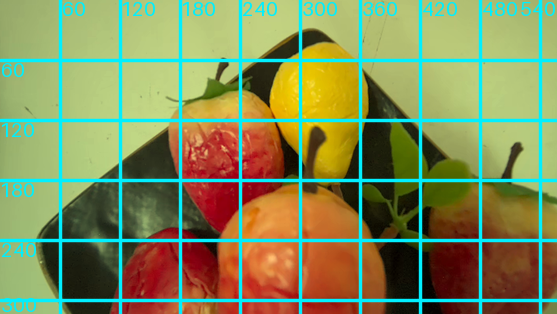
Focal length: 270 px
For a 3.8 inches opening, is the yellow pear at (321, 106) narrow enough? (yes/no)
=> yes
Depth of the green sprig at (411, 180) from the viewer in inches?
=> 4.6
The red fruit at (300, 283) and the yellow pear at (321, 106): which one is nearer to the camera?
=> red fruit
